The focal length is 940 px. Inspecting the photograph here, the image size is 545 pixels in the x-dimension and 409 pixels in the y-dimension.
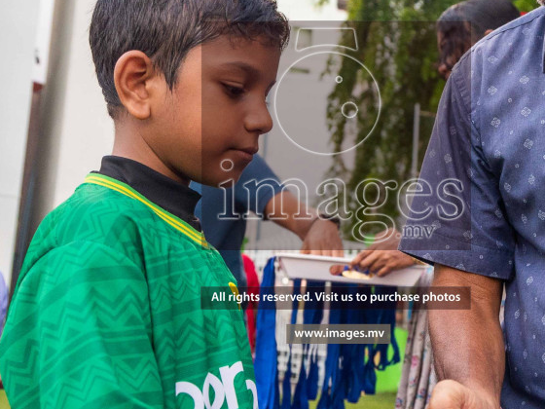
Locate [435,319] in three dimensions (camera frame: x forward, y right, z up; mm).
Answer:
(1699, 297, -209)

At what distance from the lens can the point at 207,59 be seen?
1.47 m

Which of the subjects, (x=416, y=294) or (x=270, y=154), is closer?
(x=416, y=294)

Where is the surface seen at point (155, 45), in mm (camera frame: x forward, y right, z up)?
(1492, -183, 251)

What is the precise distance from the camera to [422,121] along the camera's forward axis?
6374mm

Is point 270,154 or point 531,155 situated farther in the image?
point 270,154

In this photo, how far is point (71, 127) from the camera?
1435 centimetres

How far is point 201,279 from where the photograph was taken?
1.43 metres

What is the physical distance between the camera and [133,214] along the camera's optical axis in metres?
1.36

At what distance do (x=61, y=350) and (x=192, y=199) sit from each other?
38 cm

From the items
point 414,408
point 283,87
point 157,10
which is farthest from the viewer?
point 283,87

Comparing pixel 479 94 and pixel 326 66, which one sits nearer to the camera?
pixel 479 94

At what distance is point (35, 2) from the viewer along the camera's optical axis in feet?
48.4

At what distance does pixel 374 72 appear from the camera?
501cm

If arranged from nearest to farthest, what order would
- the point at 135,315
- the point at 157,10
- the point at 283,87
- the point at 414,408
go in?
the point at 135,315
the point at 157,10
the point at 414,408
the point at 283,87

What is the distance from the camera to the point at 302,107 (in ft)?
11.6

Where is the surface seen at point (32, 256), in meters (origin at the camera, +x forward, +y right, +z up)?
(1.36, -0.34, -0.07)

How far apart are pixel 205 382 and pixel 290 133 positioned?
2.18 metres

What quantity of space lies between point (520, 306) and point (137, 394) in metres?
0.72

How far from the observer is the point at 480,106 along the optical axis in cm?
171

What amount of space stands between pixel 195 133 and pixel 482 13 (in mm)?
1862

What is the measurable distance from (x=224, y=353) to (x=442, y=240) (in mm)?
486

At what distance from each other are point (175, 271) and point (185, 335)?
94mm
